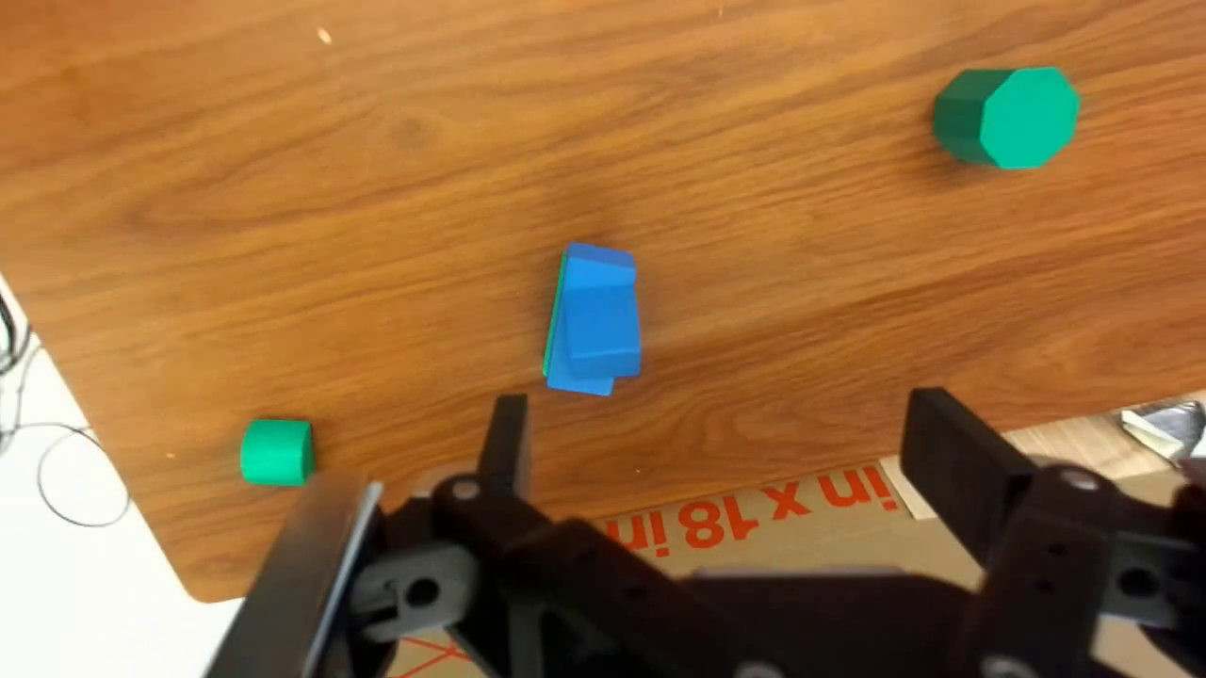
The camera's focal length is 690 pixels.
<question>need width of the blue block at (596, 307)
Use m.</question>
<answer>0.032 m</answer>
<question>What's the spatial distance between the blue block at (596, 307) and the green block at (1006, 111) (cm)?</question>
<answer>17.9 cm</answer>
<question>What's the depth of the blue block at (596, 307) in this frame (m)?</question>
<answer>0.303 m</answer>
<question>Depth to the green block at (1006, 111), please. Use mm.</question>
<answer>268 mm</answer>
